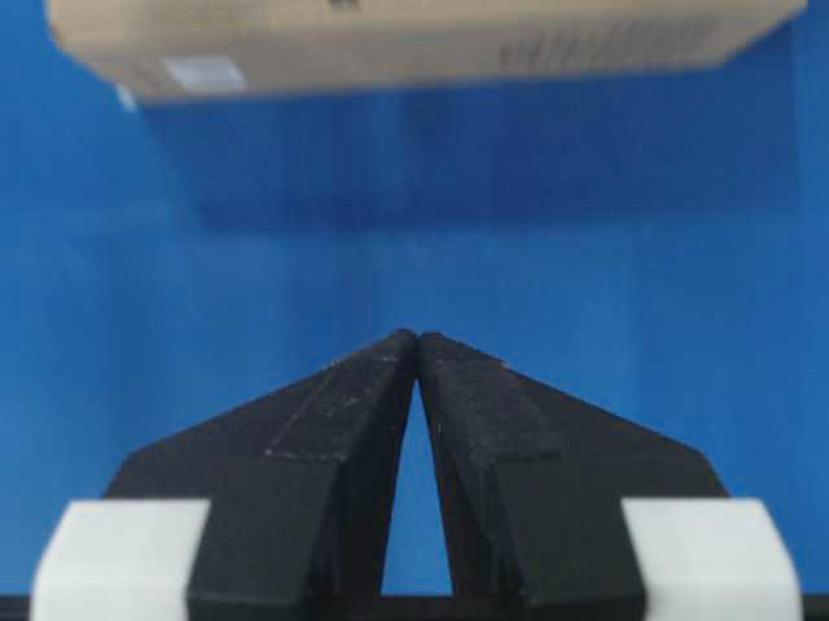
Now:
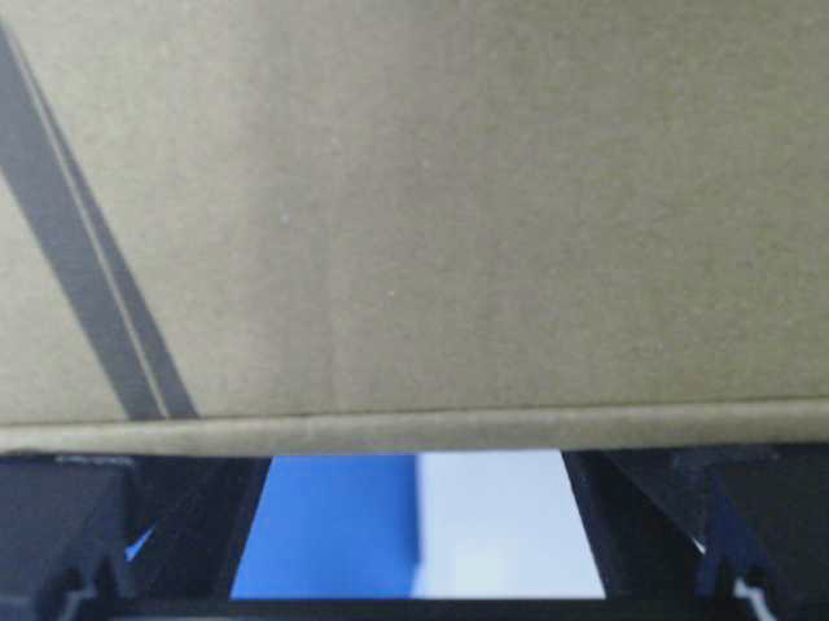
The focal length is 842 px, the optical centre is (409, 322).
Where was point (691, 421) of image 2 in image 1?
out of view
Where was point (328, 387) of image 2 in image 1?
out of view
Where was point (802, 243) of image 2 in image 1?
out of view
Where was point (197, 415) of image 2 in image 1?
out of view
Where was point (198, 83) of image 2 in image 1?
out of view
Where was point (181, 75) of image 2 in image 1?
out of view
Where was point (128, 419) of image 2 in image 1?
out of view
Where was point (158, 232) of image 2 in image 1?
out of view
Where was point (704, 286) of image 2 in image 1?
out of view
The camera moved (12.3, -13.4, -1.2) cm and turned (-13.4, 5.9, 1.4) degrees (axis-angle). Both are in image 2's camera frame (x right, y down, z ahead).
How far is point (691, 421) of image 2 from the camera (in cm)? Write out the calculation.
Match in image 1: out of view, so can't triangulate
Depth ≈ 9.2 cm
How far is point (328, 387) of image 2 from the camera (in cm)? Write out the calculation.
Match in image 1: out of view, so can't triangulate
Depth ≈ 9.3 cm
